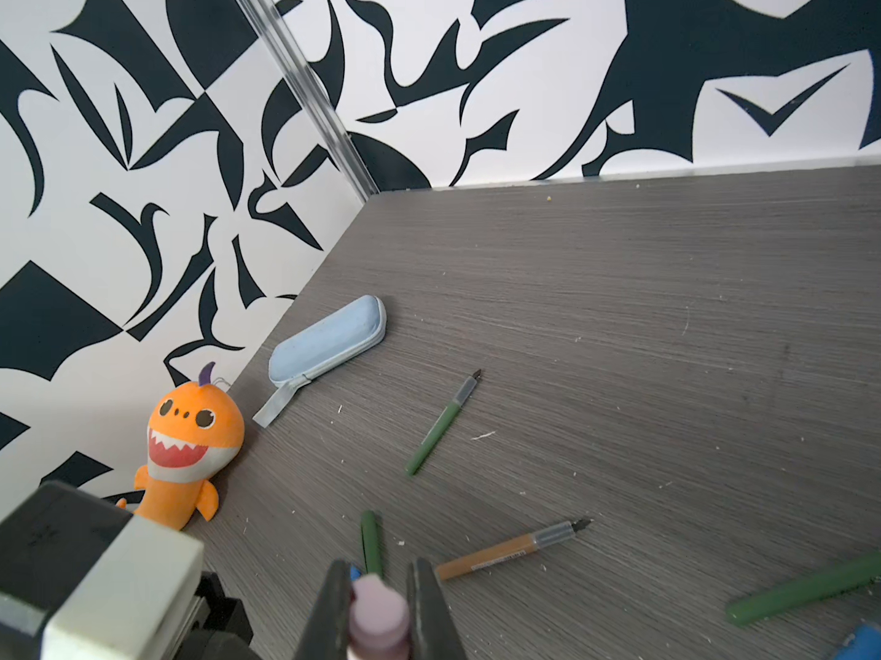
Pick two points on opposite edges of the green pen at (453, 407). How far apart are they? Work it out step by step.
True span ≈ 12.3 cm
Opposite edges: (407, 473), (481, 369)
Span in pixels = √((481 - 407)² + (473 - 369)²) = 128 px
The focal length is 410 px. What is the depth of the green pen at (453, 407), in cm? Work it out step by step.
Depth = focal length × true span / span in pixels = 410 × 12.3 / 128 = 39.4 cm
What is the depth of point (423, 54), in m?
0.549
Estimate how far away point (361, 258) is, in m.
0.680
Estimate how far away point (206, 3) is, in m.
0.591
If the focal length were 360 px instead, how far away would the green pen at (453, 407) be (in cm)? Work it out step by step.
Depth = focal length × true span / span in pixels = 360 × 12.3 / 128 = 34.6 cm
